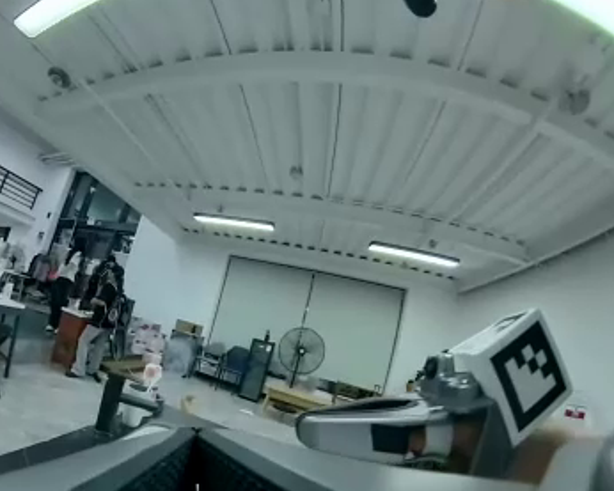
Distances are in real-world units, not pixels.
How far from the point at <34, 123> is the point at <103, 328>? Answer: ~8.5 ft
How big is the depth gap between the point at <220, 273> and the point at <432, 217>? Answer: ~4.3 ft
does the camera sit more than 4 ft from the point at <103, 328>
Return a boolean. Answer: true
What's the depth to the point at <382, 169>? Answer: ~9.5 ft
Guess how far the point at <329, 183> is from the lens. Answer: ~10.7 ft
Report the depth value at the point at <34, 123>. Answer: ~6.1 ft
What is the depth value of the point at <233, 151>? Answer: ~9.4 ft
